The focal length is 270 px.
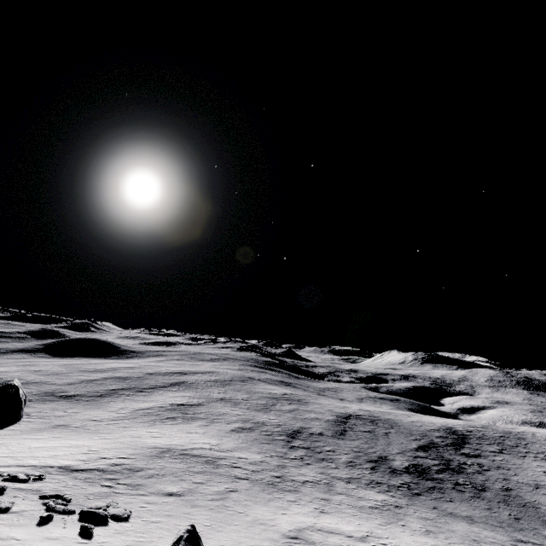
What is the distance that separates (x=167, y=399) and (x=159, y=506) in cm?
4436

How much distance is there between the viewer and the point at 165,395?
59000 mm

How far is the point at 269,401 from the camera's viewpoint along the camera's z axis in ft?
193

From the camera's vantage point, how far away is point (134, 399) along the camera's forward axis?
54.7 meters

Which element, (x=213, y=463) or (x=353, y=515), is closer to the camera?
(x=353, y=515)

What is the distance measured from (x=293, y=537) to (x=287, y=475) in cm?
1152

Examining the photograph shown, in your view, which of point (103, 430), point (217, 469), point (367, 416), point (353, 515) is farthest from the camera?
point (367, 416)

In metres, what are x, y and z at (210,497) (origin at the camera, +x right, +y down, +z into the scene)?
(-4.11, 14.74, 17.91)

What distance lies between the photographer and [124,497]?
1593 cm

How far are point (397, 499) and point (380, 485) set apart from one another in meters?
2.51

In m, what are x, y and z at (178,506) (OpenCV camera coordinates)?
(-5.54, 13.72, 16.05)

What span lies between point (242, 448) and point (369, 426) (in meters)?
27.1

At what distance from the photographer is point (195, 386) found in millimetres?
69688

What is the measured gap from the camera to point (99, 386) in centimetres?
6341

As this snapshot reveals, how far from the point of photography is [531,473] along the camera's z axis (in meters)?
35.8

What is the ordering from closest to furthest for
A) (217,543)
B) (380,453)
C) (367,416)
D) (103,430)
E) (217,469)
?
(217,543) < (217,469) < (103,430) < (380,453) < (367,416)

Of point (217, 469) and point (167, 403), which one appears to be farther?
point (167, 403)

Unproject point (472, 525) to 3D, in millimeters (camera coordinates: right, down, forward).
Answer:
(17079, 21687, 23406)

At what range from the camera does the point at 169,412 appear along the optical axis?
4628 centimetres

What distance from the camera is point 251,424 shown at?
42031 mm

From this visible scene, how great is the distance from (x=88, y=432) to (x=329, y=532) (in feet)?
102

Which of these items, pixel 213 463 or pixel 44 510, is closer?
pixel 44 510

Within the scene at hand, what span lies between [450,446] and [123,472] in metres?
46.0
